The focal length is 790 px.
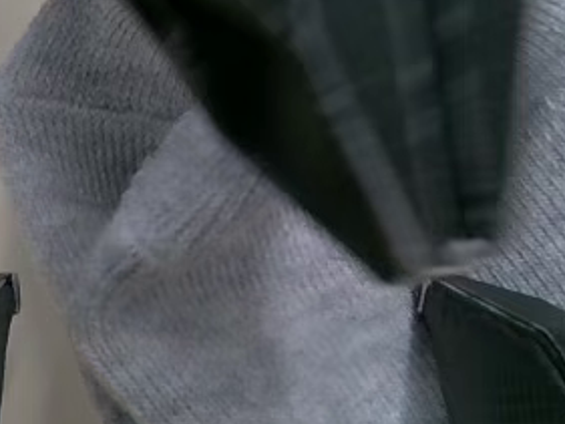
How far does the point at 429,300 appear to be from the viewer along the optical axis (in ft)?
0.32

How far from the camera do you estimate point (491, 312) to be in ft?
0.29

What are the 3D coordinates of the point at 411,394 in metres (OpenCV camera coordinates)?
(0.015, 0.022, 0.096)

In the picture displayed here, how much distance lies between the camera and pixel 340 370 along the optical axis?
0.09m

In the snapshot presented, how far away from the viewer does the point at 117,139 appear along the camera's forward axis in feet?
0.33

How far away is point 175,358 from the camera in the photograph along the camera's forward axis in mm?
83

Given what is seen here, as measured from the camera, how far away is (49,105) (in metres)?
0.10

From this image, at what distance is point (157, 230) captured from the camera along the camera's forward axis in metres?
0.08

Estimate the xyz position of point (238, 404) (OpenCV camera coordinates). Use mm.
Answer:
(-5, 21, 84)

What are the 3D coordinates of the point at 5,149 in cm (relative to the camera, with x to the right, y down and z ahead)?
(-3.7, -0.8, 10.1)

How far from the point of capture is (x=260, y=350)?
8.5 cm

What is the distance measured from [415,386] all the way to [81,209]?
0.05m

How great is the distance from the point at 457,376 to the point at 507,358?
0.01 meters

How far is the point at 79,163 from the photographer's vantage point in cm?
10.0
